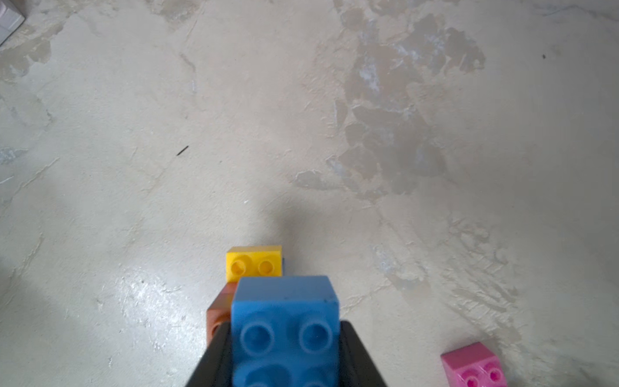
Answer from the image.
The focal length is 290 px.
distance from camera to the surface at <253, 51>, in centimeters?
23.0 cm

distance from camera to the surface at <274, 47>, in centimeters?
23.1 cm

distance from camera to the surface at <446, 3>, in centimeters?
23.9 cm

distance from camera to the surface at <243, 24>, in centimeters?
23.0 cm

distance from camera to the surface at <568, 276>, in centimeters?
24.2 cm

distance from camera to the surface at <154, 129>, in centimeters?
22.6 cm

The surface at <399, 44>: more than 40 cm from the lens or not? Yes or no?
no

